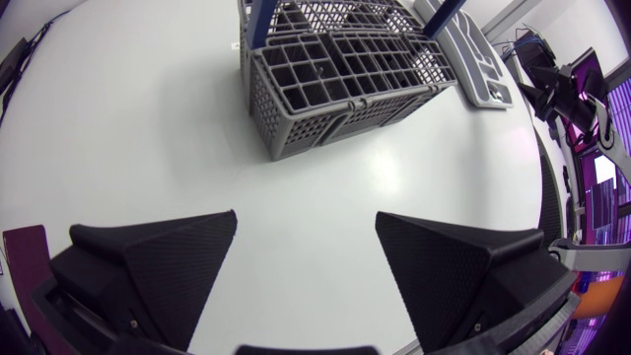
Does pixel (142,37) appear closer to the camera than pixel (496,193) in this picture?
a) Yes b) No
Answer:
a) Yes
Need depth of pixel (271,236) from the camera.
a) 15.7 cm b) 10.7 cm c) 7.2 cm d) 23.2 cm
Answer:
d) 23.2 cm
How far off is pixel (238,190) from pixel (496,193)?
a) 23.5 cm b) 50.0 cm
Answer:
b) 50.0 cm
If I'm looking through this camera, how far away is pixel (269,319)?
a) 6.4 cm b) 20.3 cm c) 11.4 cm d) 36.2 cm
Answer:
b) 20.3 cm
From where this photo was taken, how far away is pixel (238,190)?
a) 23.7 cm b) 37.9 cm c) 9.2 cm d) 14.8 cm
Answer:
a) 23.7 cm
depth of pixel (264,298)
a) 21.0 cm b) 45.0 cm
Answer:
a) 21.0 cm
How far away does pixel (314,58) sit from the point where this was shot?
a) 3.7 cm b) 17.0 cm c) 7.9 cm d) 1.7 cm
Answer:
b) 17.0 cm
